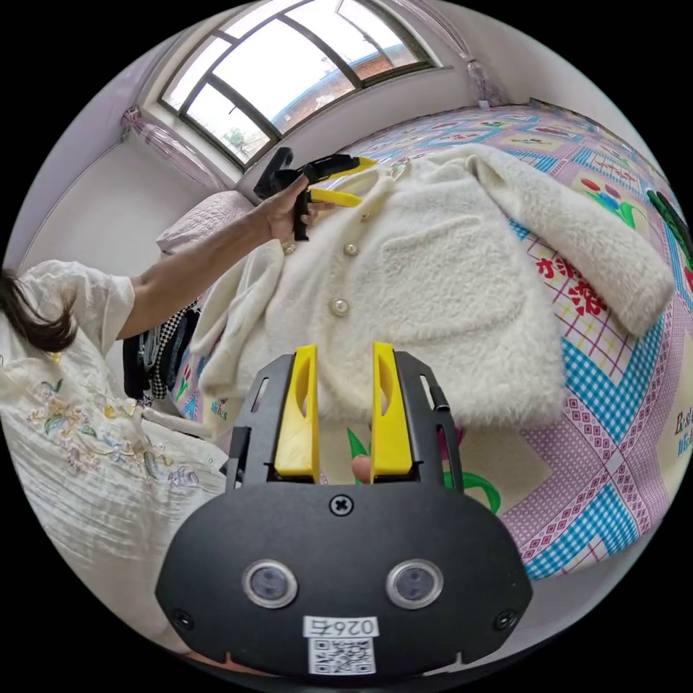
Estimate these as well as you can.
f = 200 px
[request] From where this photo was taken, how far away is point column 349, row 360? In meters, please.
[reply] 0.220 m
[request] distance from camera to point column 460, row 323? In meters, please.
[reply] 0.165 m
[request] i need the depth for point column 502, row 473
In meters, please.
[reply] 0.118 m
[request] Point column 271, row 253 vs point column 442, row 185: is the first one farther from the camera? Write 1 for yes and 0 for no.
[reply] 1
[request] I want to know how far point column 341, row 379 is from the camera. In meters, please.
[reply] 0.215 m
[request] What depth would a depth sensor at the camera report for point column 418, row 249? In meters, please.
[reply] 0.225 m
